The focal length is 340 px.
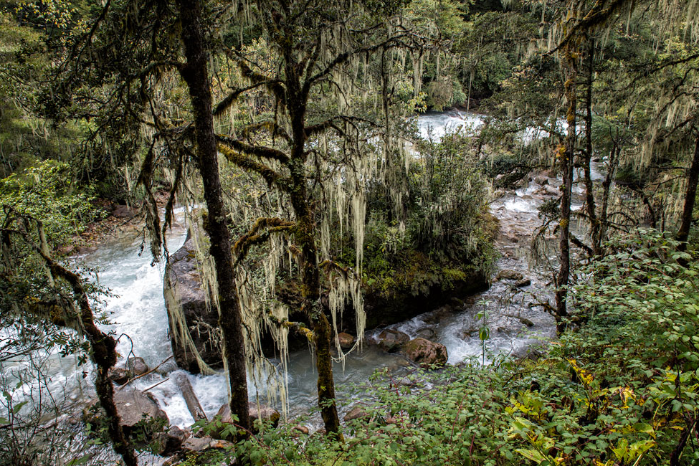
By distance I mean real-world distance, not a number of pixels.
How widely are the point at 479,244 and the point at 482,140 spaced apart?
4.32 meters

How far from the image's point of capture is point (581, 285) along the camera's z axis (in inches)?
184

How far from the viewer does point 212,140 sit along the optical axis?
4172 mm

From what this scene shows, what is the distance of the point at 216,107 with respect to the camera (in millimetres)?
5072

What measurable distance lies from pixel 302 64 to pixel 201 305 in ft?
22.8

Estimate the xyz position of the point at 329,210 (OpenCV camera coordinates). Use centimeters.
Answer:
(-43, -48, 724)

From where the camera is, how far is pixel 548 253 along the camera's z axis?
9481mm

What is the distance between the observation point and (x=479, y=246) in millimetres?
12349

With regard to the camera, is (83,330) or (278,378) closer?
(83,330)

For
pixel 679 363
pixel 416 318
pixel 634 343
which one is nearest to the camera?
pixel 679 363

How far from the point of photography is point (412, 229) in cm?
1168

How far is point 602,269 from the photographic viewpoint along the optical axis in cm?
535

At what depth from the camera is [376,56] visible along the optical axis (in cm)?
879

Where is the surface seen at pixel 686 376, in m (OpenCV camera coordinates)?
(2.08, 0.88, 2.17)

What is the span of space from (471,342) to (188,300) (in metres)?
8.17

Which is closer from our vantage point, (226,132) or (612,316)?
(612,316)

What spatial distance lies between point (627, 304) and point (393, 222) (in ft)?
24.7

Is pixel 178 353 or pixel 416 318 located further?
pixel 416 318

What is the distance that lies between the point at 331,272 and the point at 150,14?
4.39m

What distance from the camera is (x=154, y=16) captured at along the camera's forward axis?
13.7 ft

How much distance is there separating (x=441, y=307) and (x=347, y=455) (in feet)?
28.3

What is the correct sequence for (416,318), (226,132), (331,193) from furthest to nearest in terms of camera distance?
(416,318)
(226,132)
(331,193)

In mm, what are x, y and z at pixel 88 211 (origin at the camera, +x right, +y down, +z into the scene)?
(-9578, -801, 12422)
